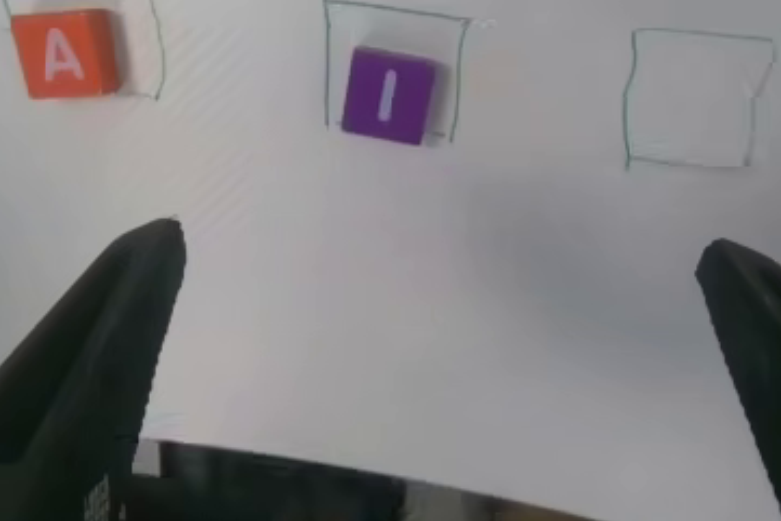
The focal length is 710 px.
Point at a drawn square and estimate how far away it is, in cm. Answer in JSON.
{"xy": [702, 72], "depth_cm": 25.3}
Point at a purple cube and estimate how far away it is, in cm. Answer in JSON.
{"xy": [388, 74], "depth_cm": 24.7}
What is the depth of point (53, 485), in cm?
7.7
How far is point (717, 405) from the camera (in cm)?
30.4
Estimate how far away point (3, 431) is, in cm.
8.1
